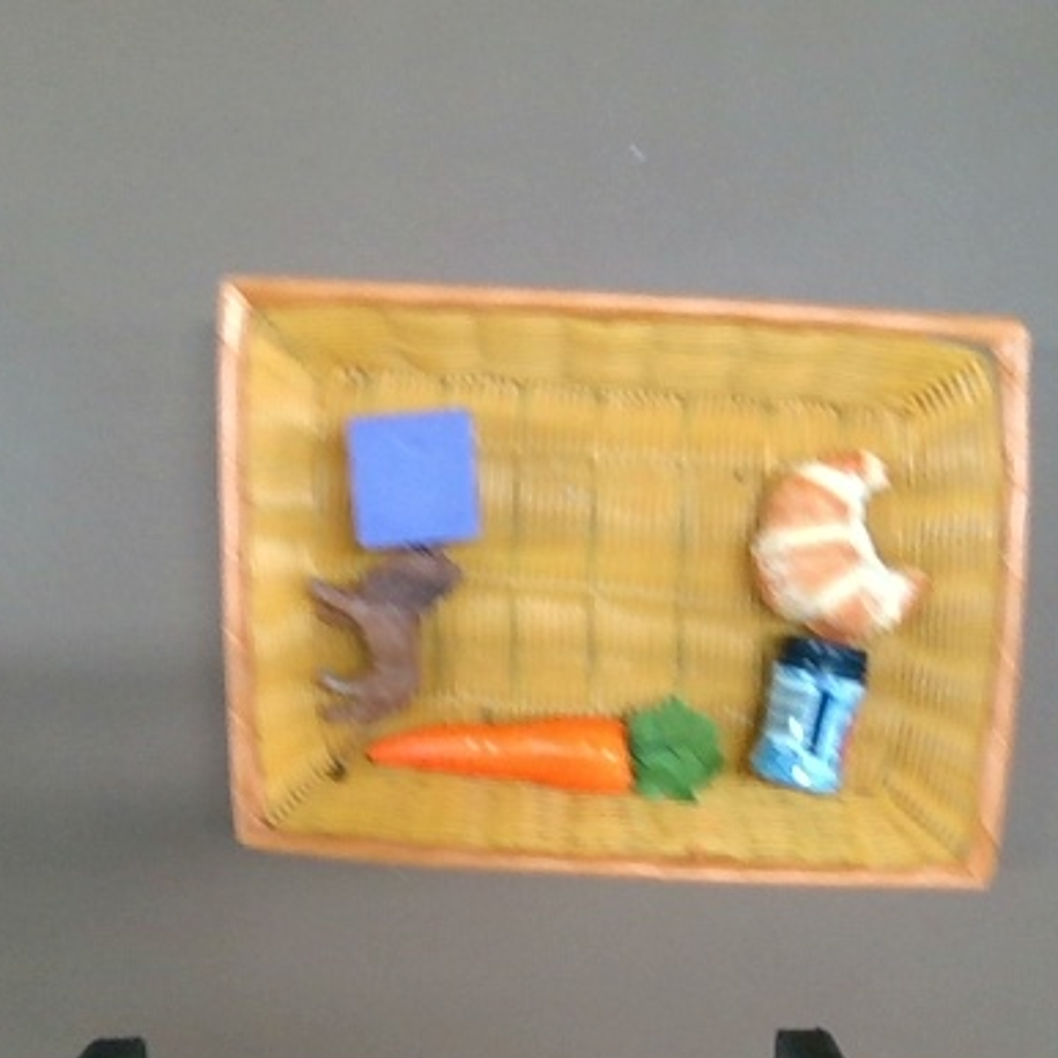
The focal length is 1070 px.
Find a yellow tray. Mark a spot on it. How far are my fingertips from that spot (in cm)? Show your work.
Where the fingertips would meet: pixel (467, 1048), depth ~ 16.4 cm
Yellow tray: pixel (637, 417), depth ~ 57.3 cm
Ahead = object depth - fingertip depth = 57.3 - 16.4 = 40.9 cm
Right of the fingertips ~ 6.5 cm
Down from the fingertips ~ -19.2 cm
Straight-line distance = sqrt(ahead**2 + right**2 + down**2) = sqrt(40.9**2 + 6.5**2 + (-19.2)**2) = 45.6 cm
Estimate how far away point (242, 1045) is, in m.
0.62
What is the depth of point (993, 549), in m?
0.54
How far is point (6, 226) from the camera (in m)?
0.57
